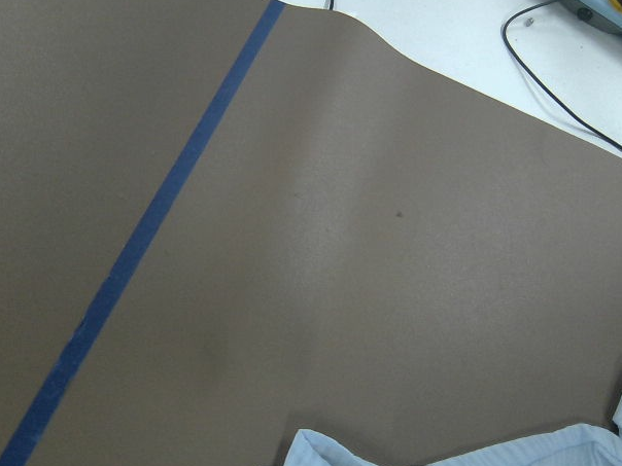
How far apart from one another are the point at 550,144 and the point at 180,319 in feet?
0.88

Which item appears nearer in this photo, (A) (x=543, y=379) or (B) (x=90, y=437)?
(B) (x=90, y=437)

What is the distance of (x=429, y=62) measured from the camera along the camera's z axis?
0.48 meters

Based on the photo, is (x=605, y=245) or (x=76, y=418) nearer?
(x=76, y=418)

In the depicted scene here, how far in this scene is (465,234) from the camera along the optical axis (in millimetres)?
282

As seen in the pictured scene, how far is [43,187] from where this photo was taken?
0.775 feet

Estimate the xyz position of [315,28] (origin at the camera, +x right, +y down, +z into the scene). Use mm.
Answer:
(3, -136, 319)

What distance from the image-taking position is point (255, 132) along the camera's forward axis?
277 millimetres

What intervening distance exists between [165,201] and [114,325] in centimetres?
6.7

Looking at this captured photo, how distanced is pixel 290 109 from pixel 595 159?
215mm

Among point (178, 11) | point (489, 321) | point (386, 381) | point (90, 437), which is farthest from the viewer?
point (178, 11)

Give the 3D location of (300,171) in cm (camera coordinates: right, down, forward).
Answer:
(-0.6, -3.5, 27.3)

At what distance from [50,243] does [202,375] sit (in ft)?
0.31

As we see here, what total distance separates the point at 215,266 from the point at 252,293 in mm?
23

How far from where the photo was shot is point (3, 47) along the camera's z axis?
262mm

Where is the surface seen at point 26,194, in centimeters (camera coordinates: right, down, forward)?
(-13.9, -1.9, 23.3)

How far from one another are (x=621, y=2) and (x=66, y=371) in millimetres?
637

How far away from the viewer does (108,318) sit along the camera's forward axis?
219 mm

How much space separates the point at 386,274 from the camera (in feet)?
0.85

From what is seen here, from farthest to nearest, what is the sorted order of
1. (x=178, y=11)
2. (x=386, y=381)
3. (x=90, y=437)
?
1. (x=178, y=11)
2. (x=386, y=381)
3. (x=90, y=437)

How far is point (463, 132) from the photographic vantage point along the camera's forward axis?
313 mm

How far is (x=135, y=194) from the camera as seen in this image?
0.806 ft

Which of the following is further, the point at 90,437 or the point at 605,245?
the point at 605,245
